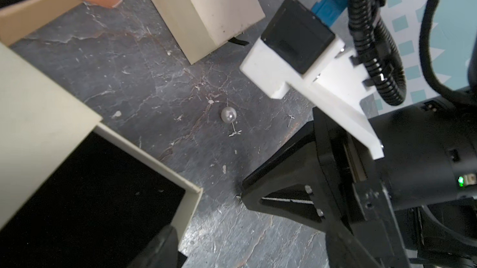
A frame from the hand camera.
> If the end effector travels 41 millimetres straight along where it's pointed, does it stop short of the drawer at pixel (16,12)? (Y/N)
N
> Based on the hand-eye camera, up or down to aim at the drawer at pixel (16,12)?
Up
> Compute the lateral displacement of the drawer at pixel (16,12) from the center of the fingertips. (Unit: millimeters) Roughly is fine. Say it as you would aloud.
Left ninety-two millimetres
